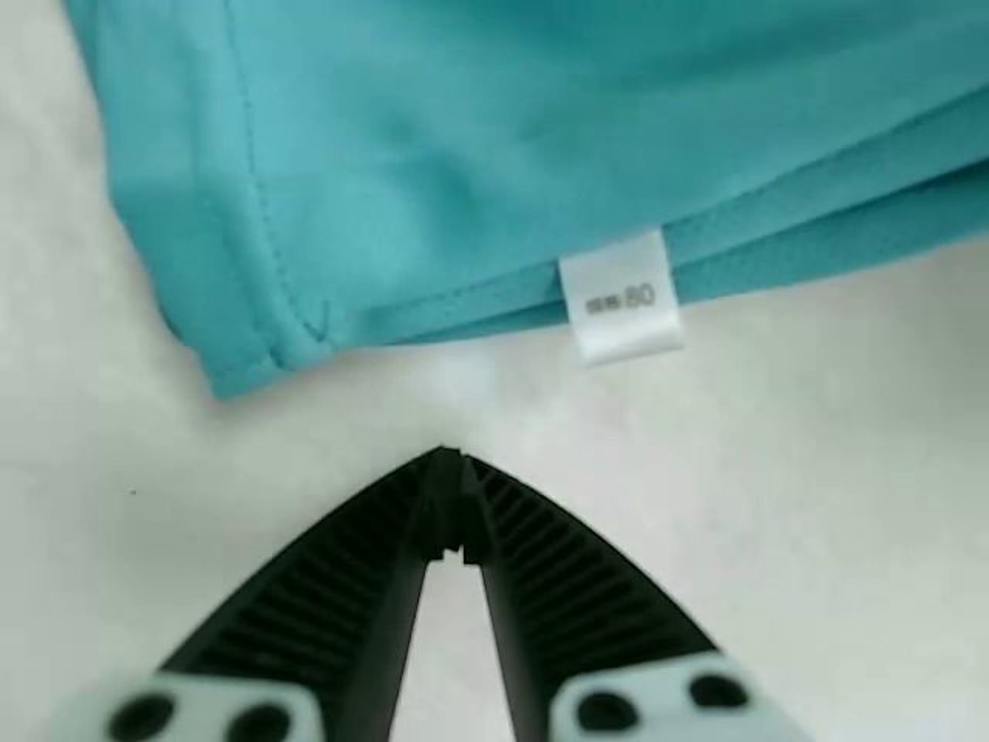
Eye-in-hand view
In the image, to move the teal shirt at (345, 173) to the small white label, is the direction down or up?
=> Down
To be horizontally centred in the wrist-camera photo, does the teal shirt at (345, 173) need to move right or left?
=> Right
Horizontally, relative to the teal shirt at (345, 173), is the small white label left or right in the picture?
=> Right
